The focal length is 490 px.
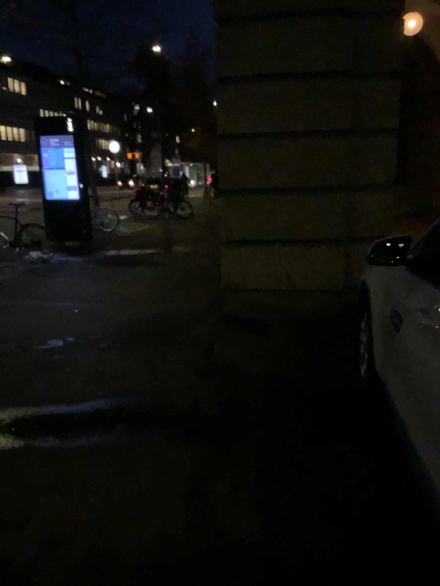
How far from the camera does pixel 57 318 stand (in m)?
4.88

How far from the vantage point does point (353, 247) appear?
15.9 feet

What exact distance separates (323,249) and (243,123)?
1.44 m

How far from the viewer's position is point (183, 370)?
3.72 meters

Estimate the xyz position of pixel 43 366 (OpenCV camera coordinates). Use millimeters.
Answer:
(-1333, 606, 3732)

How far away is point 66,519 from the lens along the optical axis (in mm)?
2094

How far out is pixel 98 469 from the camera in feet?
8.04

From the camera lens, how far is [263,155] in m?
4.71

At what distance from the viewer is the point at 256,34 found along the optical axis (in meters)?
4.43

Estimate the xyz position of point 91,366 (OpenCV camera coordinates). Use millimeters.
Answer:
(-974, 610, 3756)

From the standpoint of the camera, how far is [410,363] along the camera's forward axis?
78.7 inches

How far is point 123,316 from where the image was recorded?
4.98m

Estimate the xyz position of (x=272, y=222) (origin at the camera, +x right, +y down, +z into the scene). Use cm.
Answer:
(53, -64, 486)

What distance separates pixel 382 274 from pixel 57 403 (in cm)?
214
